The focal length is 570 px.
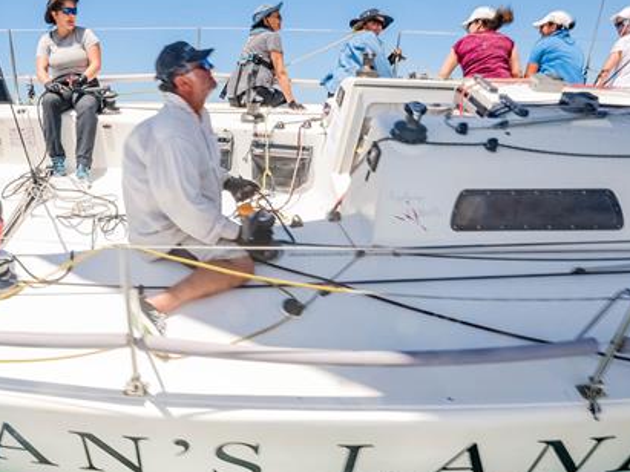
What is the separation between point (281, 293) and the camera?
2.66 meters

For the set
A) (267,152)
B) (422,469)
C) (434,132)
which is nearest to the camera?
(422,469)

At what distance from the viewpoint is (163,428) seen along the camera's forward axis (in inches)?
80.5

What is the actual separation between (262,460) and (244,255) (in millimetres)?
914

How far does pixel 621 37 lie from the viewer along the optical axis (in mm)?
6373

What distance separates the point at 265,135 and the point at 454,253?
2531 millimetres

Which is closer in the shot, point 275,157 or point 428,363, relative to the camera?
point 428,363

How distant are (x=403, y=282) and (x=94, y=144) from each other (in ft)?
11.4

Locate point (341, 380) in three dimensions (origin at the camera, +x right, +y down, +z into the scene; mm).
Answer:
(86, 576, 2314)

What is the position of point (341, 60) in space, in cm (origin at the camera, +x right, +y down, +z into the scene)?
(20, -161, 539)

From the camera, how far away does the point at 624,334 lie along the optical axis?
2387 mm

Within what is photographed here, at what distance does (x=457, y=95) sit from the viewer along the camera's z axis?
14.7 ft

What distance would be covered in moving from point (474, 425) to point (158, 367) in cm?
120

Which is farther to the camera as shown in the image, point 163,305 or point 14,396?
point 163,305

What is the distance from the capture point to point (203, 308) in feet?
8.19

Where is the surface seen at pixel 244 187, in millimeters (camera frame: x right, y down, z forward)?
(-395, -259, 3051)

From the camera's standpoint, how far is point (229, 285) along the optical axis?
8.50 ft

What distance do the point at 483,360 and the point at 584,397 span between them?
43 cm

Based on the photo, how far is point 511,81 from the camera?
196 inches

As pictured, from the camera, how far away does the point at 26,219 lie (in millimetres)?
3575

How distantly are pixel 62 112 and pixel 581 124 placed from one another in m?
3.95

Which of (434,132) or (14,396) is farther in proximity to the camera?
(434,132)

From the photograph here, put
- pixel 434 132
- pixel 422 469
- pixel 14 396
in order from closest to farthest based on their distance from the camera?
1. pixel 14 396
2. pixel 422 469
3. pixel 434 132
